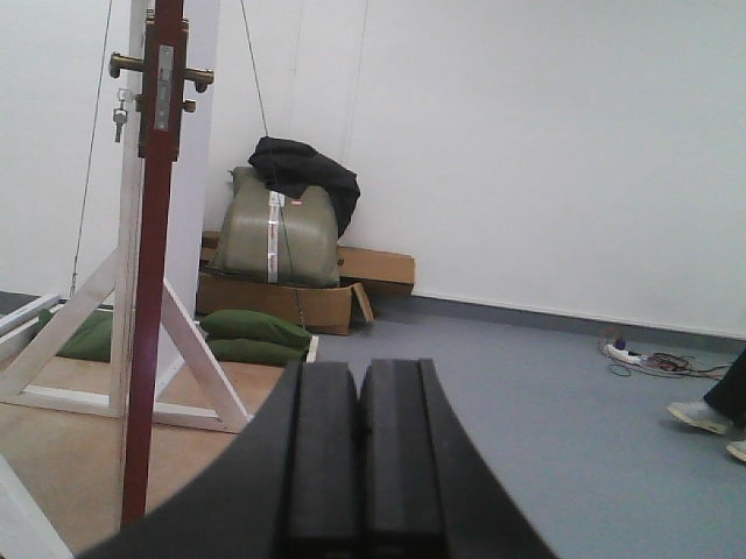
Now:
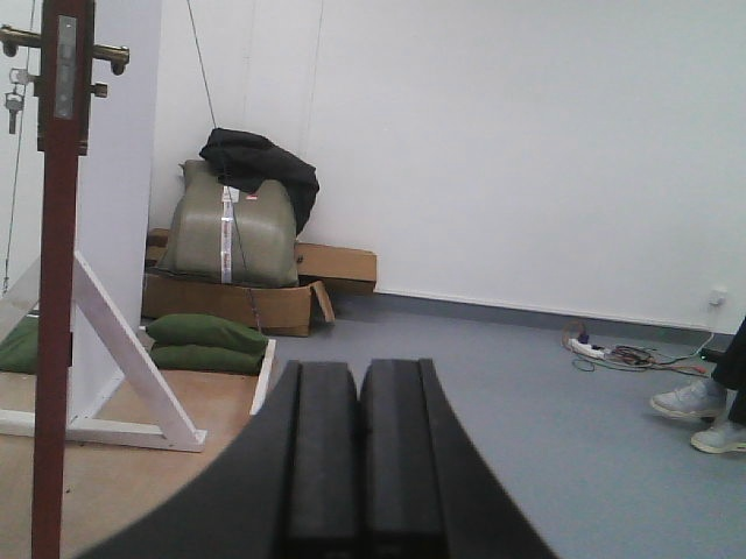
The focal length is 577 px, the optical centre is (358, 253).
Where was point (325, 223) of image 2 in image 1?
[366, 227]
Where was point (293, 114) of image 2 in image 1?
[336, 123]
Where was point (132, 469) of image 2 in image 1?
[191, 448]
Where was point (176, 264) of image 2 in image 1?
[226, 264]
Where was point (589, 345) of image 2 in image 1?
[625, 351]
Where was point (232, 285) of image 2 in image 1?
[278, 285]
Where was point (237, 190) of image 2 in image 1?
[283, 195]
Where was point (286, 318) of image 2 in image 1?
[327, 317]
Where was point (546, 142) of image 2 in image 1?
[583, 150]
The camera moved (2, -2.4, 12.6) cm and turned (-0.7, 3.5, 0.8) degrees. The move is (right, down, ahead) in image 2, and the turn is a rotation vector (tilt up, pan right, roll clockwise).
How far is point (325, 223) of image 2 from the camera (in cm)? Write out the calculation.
Same point in image 1: (366, 227)
Lens distortion: small
Corrected for the turn = (366, 227) rotated by (0.7, -3.5, -0.8) degrees = (330, 220)
Shift in x = 330 - 325 = 5 px, too small to triangulate
Depth by eye ≈ 326.5 cm
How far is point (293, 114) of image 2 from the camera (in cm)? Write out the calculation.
Same point in image 1: (336, 123)
Lens distortion: small
Corrected for the turn = (336, 123) rotated by (0.7, -3.5, -0.8) degrees = (299, 116)
Shift in x = 299 - 293 = 6 px, too small to triangulate
Depth by eye ≈ 312.6 cm
